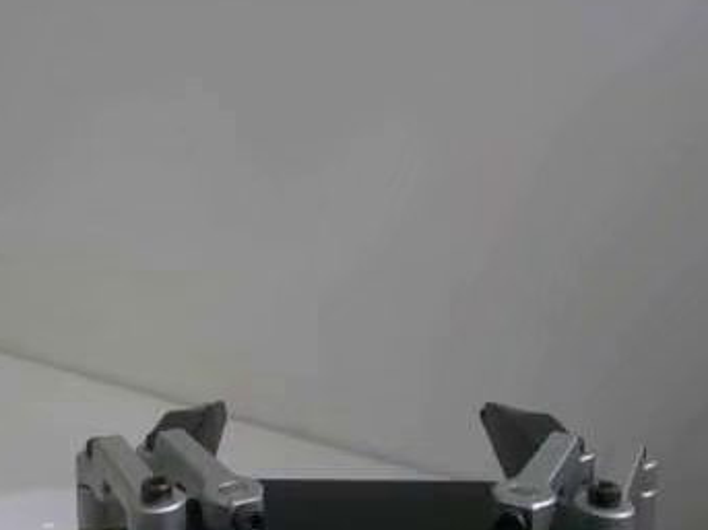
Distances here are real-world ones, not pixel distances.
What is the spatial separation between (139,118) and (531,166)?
32.2 centimetres

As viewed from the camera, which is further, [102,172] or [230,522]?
[102,172]

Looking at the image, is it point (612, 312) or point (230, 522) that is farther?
point (612, 312)

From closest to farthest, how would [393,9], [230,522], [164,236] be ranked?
[230,522], [393,9], [164,236]

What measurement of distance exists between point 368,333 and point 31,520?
0.975 ft

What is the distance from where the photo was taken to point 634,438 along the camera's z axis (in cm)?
57.3

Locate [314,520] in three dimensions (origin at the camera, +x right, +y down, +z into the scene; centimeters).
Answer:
(-0.9, 5.6, 14.8)

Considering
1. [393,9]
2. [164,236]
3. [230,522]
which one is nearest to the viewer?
[230,522]

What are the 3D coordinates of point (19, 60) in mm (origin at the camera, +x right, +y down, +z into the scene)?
(-280, -171, 549)

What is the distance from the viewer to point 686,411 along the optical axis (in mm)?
566

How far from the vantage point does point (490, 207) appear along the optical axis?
548mm

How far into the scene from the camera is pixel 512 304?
1.837ft

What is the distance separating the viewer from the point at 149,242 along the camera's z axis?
568mm

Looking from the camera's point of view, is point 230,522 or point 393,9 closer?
point 230,522

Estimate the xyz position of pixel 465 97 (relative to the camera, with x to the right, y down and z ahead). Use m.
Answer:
(0.087, -0.132, 0.535)

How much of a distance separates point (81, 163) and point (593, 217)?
42.4 cm

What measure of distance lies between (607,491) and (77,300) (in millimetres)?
522

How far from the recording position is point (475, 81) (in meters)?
0.533

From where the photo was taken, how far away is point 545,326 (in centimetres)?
56.1

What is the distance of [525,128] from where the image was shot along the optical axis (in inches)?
21.13

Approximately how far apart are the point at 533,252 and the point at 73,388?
39.6cm

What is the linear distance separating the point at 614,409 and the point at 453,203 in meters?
0.218

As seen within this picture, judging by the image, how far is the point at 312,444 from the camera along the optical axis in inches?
22.75
